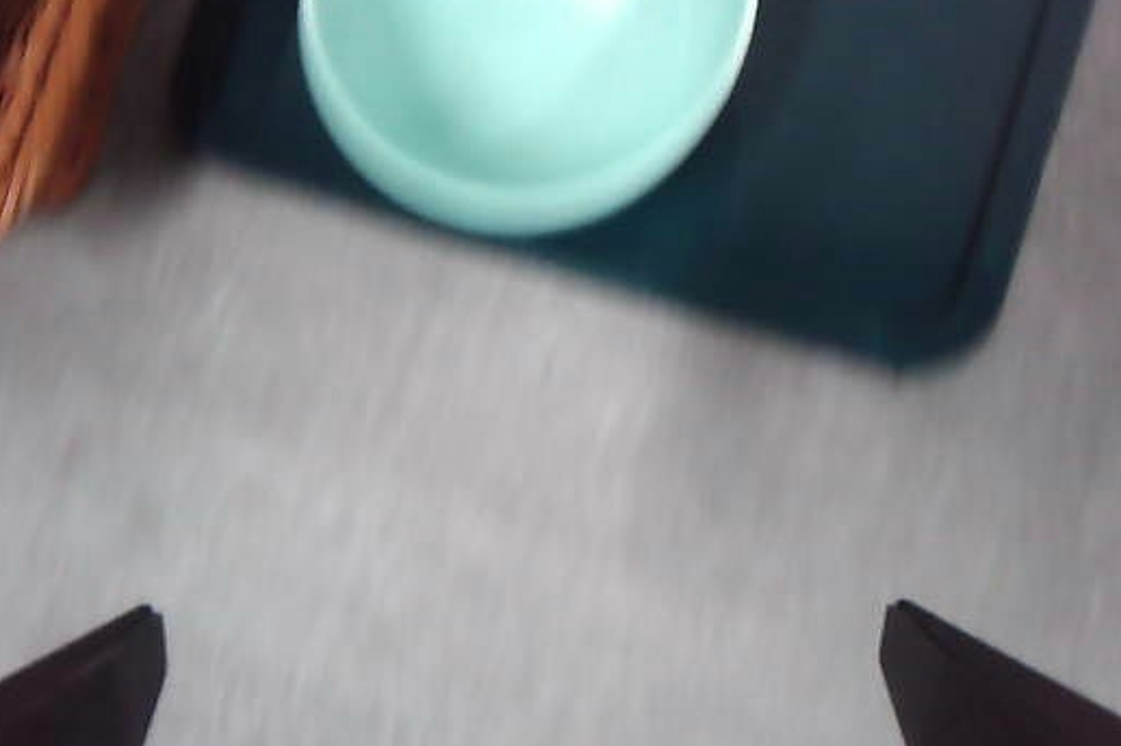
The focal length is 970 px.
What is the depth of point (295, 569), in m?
0.307
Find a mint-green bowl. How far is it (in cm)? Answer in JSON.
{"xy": [532, 42], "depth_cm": 30.7}
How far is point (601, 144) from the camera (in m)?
0.295
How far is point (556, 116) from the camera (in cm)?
30.7
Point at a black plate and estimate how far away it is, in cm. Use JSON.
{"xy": [939, 168], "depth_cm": 28.9}
